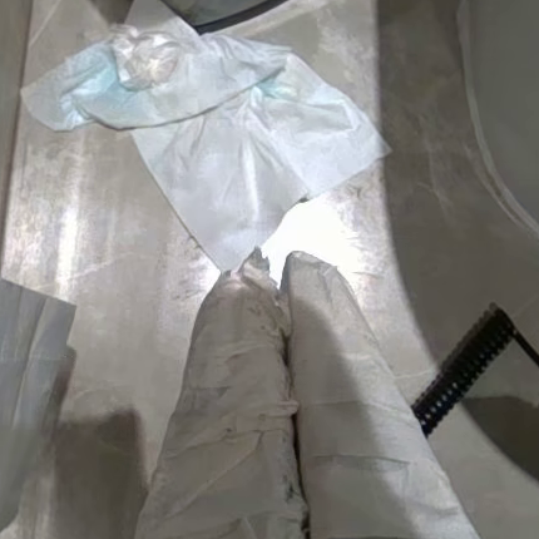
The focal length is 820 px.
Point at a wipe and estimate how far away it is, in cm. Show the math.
Pixel: (250, 133)
Endpoints: (156, 181), (268, 43)
Apparent size = √((268 - 156)² + (181 - 43)²) = 178 px
True size ≈ 13.6 cm
Distance from the camera = focal length · true size / apparent size = 820 · 13.6 / 178 = 62.7 cm
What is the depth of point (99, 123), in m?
0.64
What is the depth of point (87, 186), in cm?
63.5
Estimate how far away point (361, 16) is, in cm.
64.3
